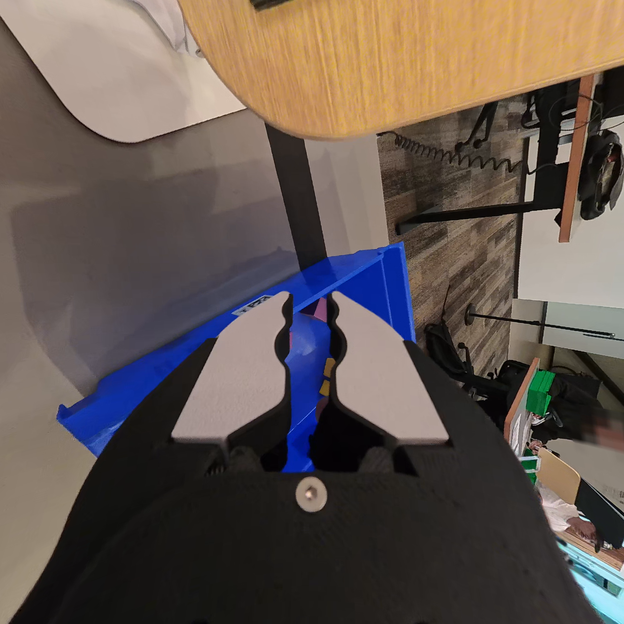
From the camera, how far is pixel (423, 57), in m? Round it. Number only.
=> 0.08
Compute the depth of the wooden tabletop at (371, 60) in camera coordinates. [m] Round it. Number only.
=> 0.08
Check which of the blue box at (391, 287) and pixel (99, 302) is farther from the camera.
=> blue box at (391, 287)
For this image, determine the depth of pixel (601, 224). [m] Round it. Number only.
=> 3.00
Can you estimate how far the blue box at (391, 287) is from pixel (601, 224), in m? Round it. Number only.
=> 4.32
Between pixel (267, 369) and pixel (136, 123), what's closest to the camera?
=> pixel (267, 369)
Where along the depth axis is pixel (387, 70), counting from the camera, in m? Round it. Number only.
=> 0.08
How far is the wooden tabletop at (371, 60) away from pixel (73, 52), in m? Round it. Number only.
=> 0.21
